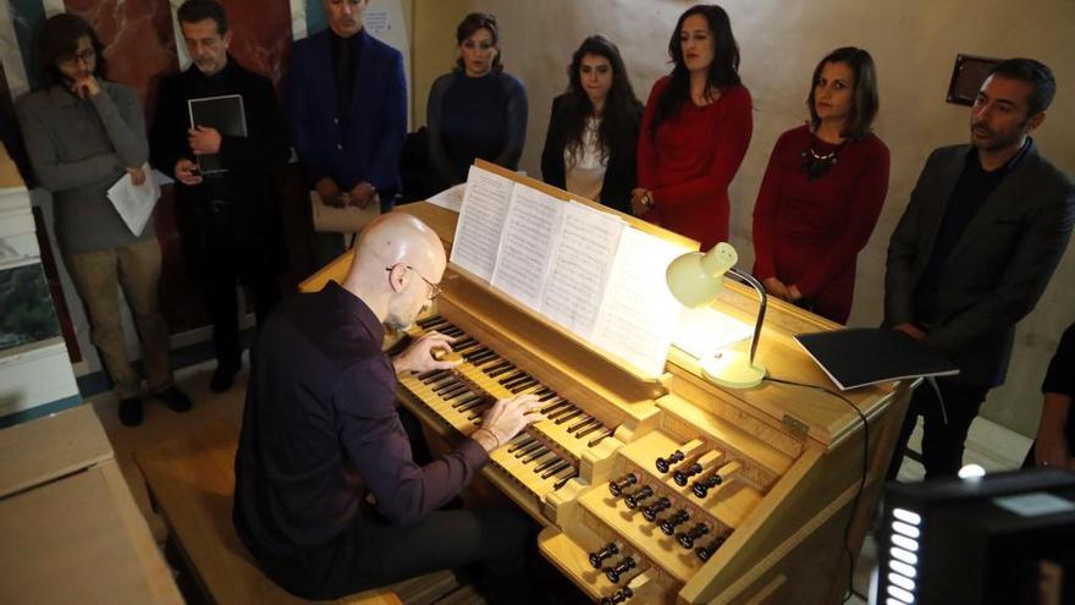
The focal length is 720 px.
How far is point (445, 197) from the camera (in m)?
3.254
